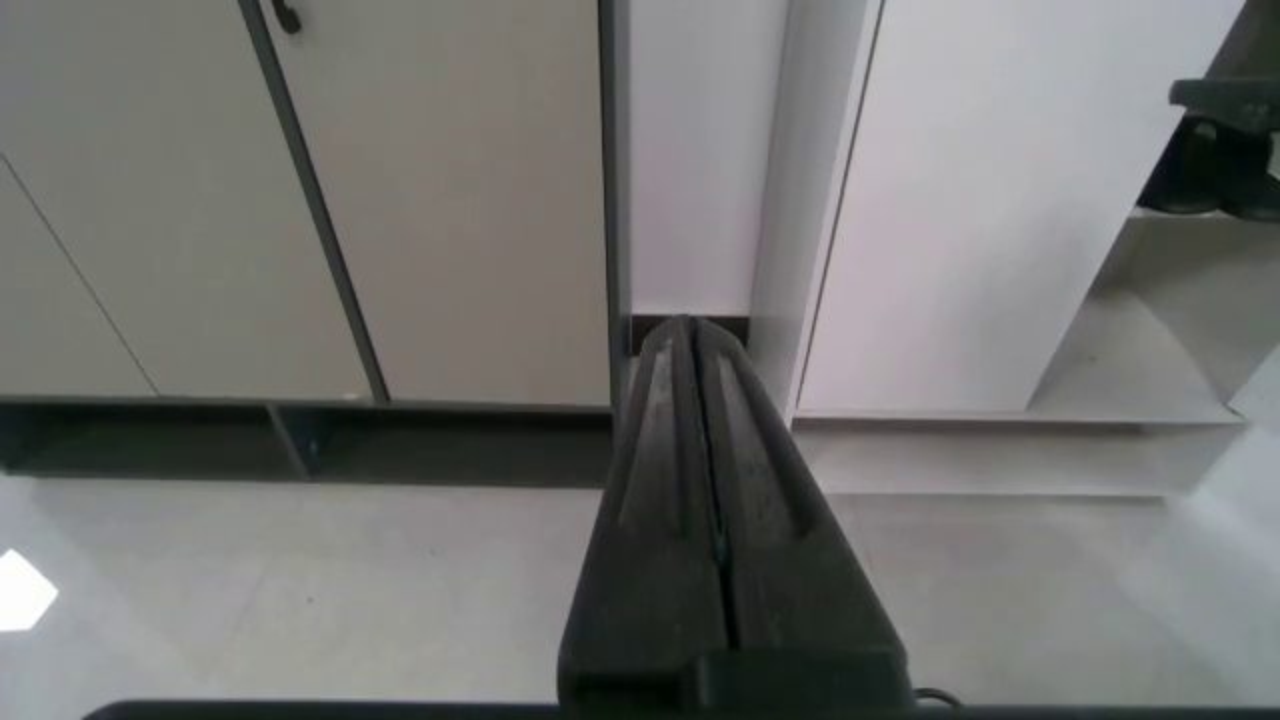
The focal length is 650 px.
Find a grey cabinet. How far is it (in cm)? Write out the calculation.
Pixel: (401, 201)
Edge pixels: (327, 207), (603, 199)
Size in pixels = √((603 − 327)² + (207 − 199)²) = 276 px
Real size ≈ 19.9 cm
Distance from the camera = focal length × real size ÷ size in pixels = 650 × 19.9 ÷ 276 = 46.9 cm
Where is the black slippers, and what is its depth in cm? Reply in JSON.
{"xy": [1221, 181], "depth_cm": 48.7}
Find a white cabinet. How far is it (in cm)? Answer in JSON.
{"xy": [981, 201], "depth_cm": 45.3}
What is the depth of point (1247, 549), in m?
0.617
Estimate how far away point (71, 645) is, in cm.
54.5
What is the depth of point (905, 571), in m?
0.605
